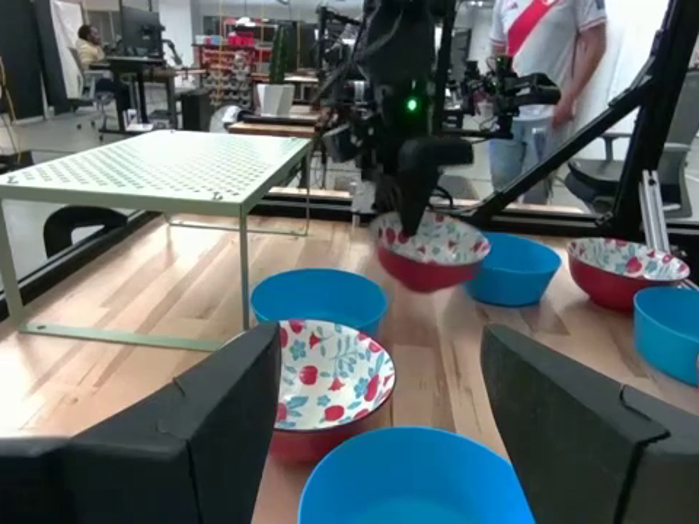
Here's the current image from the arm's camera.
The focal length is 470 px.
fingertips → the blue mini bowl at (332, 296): 0.346 m
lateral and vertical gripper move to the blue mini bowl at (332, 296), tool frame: 0.025 m to the left, 0.127 m down
